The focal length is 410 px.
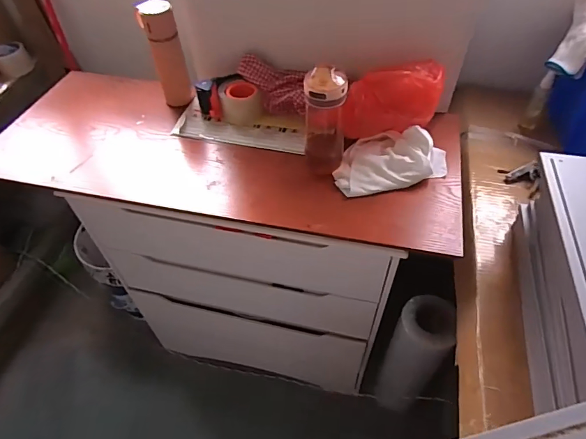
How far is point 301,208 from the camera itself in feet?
2.503

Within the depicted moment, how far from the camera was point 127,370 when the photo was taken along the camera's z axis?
137.9 centimetres

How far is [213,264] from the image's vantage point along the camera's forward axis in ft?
3.157

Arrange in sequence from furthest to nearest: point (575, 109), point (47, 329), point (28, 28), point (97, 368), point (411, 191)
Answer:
point (47, 329) > point (97, 368) > point (28, 28) > point (575, 109) > point (411, 191)

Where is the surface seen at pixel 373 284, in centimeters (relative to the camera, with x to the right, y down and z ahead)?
(16.5, 13.3, 82.8)

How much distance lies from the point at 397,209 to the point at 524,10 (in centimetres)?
71.8

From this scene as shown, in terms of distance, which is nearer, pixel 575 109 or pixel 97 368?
pixel 575 109

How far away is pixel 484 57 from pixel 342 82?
685 mm

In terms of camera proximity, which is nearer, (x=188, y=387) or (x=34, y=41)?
(x=34, y=41)

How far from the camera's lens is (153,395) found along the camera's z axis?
1.386 m

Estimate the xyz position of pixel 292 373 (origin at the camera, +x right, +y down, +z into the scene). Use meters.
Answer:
(-0.001, 0.548, 1.438)

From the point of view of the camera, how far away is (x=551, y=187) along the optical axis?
0.587 metres

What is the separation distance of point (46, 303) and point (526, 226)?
1.580 metres

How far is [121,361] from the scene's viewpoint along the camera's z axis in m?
1.379

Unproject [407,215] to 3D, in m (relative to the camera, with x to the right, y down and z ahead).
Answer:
(0.210, -0.007, 0.744)

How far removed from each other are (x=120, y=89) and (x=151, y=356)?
35.25 inches

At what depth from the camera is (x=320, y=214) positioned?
2.459 feet

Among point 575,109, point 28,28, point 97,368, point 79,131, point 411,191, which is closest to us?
point 411,191

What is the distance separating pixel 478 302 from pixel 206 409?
109.5 cm

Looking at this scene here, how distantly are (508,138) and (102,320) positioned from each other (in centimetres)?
136.9

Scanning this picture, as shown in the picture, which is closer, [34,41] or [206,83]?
[206,83]

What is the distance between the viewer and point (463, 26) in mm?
820

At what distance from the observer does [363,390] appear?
1307 millimetres
